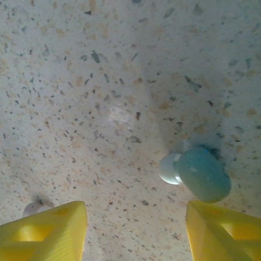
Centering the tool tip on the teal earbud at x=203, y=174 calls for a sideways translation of 2.4 cm to the right.
